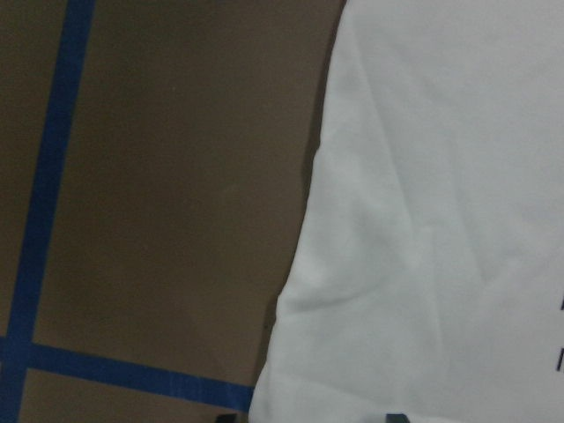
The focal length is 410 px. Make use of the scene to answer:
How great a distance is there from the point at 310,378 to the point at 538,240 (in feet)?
0.341

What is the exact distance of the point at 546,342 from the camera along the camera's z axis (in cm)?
16.2

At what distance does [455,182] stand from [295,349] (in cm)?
9.0

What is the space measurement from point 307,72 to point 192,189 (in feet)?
0.205

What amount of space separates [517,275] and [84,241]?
0.169 m

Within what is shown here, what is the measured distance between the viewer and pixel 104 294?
0.159 m

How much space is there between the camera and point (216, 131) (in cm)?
15.7

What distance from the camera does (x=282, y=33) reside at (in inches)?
6.07

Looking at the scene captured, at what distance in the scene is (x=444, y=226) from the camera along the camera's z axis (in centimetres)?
16.0

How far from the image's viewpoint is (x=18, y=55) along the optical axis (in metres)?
0.155

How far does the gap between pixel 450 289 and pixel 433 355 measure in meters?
0.027

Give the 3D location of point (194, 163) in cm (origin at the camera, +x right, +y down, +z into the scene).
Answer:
(-3.4, -1.9, 15.7)

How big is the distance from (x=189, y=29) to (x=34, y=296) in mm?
119

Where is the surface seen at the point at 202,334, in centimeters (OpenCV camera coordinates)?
(-3.1, 4.7, 16.0)

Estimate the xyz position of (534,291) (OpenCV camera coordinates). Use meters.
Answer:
(0.099, 0.030, 0.160)

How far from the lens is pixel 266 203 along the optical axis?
158 millimetres

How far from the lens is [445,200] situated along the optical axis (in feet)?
0.523

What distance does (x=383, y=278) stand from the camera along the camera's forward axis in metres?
0.160
